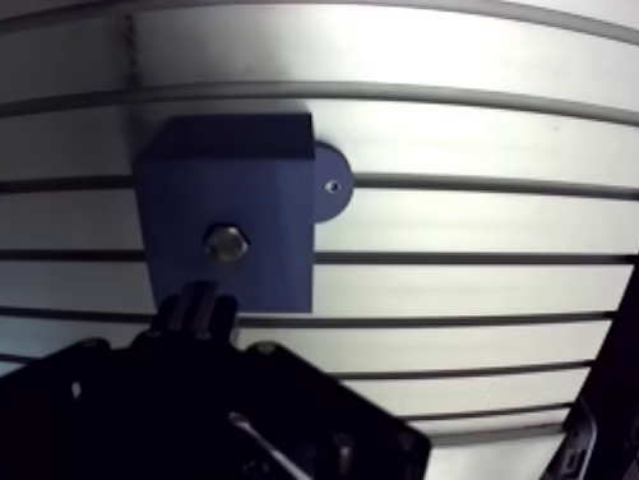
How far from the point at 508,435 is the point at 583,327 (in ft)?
0.401

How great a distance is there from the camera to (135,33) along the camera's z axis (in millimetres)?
221

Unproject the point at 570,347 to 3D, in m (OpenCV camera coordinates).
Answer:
(0.197, 0.082, 0.338)

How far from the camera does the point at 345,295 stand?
0.306 m

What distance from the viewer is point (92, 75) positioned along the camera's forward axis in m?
0.230

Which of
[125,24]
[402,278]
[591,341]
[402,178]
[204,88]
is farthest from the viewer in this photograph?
[591,341]

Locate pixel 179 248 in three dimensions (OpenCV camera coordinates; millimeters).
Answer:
(-60, 3, 205)

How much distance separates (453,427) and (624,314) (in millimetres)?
1601

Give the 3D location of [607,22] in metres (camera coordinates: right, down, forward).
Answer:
(0.165, -0.123, 0.222)

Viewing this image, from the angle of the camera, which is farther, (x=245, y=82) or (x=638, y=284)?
(x=638, y=284)

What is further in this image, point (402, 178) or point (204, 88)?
point (402, 178)

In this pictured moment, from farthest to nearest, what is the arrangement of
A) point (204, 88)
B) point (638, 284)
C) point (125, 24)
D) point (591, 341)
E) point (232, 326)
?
point (638, 284), point (591, 341), point (204, 88), point (125, 24), point (232, 326)

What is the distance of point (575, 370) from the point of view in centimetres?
35.2

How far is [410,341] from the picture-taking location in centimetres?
32.7

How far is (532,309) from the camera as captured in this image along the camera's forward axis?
12.48 inches

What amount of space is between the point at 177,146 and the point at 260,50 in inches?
2.69

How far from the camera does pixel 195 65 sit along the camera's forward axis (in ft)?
0.761

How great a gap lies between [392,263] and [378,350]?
7.0cm

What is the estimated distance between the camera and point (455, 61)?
0.235 m

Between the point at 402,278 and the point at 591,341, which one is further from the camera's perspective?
the point at 591,341

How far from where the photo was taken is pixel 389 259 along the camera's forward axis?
29.7cm

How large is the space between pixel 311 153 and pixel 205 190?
45 mm

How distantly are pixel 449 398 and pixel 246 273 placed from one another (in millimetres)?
226
